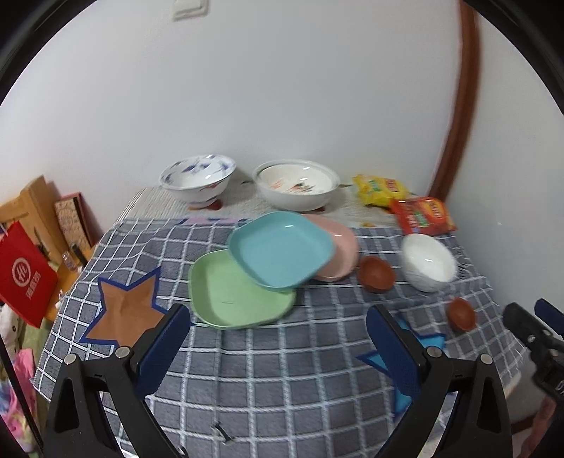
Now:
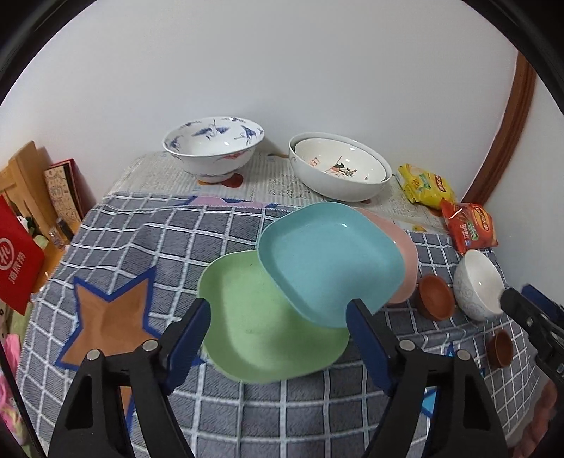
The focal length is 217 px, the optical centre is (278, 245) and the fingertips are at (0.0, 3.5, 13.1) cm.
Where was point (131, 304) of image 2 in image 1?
[143, 292]
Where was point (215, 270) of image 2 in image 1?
[200, 266]
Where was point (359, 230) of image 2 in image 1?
[302, 228]
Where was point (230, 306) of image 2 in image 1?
[212, 287]
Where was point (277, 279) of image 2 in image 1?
[244, 267]
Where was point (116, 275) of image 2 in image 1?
[132, 273]
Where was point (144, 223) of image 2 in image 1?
[150, 238]
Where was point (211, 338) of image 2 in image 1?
[200, 309]
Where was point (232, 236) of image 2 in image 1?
[214, 243]
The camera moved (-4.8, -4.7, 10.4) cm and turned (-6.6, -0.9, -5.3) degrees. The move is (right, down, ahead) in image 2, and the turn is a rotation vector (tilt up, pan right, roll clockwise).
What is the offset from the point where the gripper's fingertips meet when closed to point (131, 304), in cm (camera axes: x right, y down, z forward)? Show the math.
Same point in image 1: (143, 292)
Lens distortion: too large to triangulate
Estimated depth ≈ 20.0 cm
Right of the camera ≈ -16.8 cm
Down from the camera ≈ 6.7 cm
From the fingertips = (right, down, depth) - fingertips = (-16.8, 6.7, 20.0) - (0.0, 3.5, 13.1) = (-16.8, 3.2, 6.9) cm
Between the fingers? no
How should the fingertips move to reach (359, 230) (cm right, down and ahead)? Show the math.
Same point in image 1: (302, 228)
Lens distortion: too large to triangulate
Estimated depth ≈ 24.8 cm
Right of the camera ≈ 9.7 cm
Down from the camera ≈ -1.7 cm
From the fingertips = (right, down, depth) - fingertips = (9.7, -1.7, 24.8) - (0.0, 3.5, 13.1) = (9.7, -5.2, 11.7) cm
Between the fingers? no
